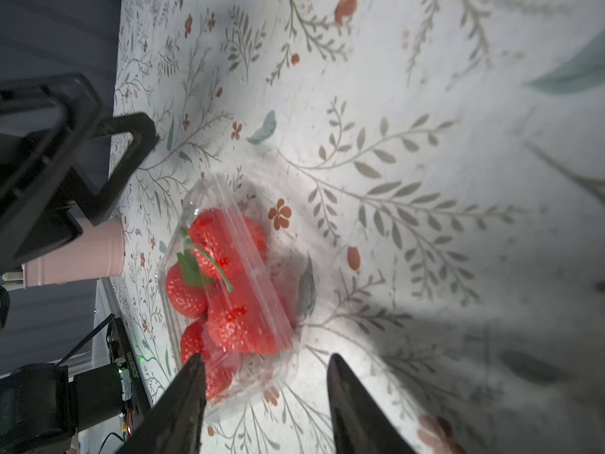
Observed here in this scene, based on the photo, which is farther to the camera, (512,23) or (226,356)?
(226,356)

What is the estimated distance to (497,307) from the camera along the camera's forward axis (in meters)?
0.084

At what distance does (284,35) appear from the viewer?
0.452ft

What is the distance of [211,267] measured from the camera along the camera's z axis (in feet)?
0.406

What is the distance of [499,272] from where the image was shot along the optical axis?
0.274 ft

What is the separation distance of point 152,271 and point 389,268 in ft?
0.901

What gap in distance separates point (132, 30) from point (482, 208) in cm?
45.6

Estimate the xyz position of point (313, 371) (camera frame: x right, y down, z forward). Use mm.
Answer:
(4, 66, 128)

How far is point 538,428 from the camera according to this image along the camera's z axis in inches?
3.12

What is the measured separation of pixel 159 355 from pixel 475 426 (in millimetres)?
285

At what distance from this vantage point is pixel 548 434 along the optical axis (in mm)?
78

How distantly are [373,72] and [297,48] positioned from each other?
4.9cm

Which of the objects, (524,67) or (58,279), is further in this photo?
(58,279)

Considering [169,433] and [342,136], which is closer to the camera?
[169,433]

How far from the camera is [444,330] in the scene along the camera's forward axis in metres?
0.093

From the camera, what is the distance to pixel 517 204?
81mm

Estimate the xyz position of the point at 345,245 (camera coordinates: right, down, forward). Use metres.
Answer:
(0.018, 0.007, 0.116)

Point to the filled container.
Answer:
(226, 283)
